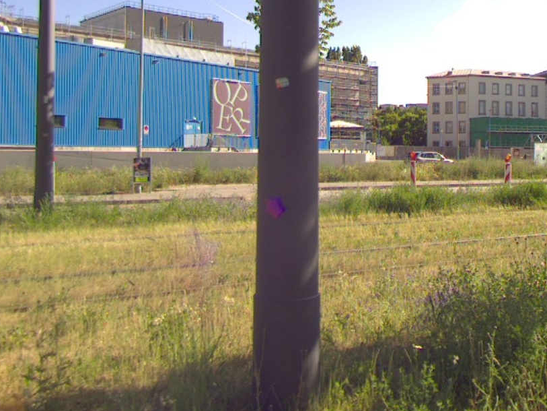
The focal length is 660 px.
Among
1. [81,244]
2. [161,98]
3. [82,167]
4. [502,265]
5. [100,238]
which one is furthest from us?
[161,98]

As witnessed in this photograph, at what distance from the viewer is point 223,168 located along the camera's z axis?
99.3 ft

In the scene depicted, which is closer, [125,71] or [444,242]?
[444,242]

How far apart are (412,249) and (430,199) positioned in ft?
20.3

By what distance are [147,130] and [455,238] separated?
4208 cm

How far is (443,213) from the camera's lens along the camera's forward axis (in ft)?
47.8

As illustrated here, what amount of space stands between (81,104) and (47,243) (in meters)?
38.0

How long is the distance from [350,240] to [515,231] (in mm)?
3412

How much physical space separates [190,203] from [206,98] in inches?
1573

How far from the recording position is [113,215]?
14.0 meters

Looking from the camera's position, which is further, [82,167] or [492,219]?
[82,167]

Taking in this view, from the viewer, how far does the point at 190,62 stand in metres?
52.9

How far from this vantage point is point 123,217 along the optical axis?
14111mm

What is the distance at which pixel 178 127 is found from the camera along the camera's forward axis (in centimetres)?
5244

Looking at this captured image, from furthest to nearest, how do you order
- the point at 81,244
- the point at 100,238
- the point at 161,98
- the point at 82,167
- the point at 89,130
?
the point at 161,98 > the point at 89,130 > the point at 82,167 > the point at 100,238 > the point at 81,244

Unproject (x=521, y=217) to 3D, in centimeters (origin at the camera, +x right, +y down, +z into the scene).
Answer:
(525, 28, 1358)

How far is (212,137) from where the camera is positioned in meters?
55.2

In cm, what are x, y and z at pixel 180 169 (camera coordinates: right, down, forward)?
(-403, -157, 3013)

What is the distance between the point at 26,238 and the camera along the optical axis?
11.2 metres

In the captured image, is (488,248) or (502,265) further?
(488,248)

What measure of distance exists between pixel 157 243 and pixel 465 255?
171 inches

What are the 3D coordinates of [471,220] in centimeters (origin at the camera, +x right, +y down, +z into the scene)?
(388, 30, 1268)

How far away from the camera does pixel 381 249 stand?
9299 millimetres
